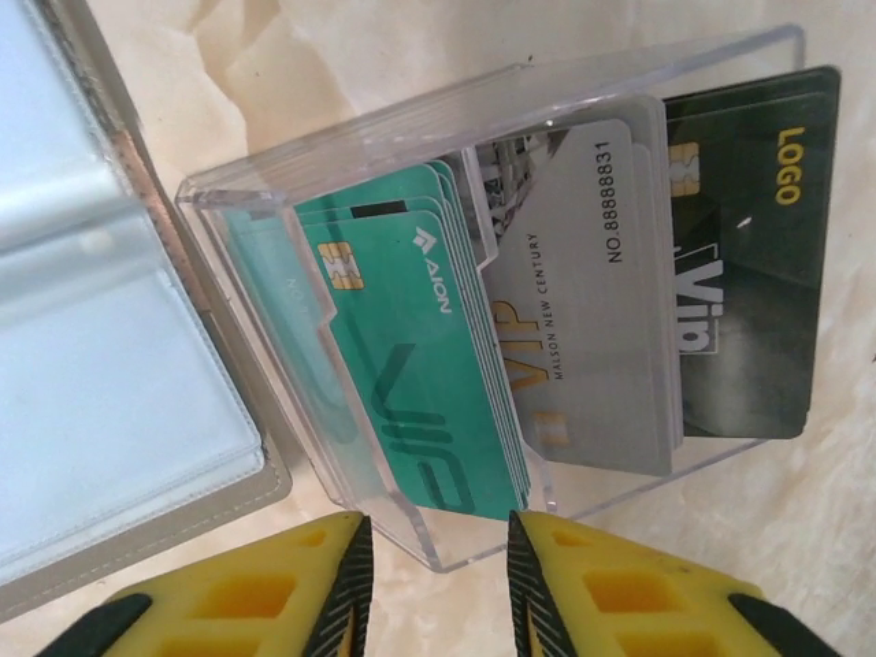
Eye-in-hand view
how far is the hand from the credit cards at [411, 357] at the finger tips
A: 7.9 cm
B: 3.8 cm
B
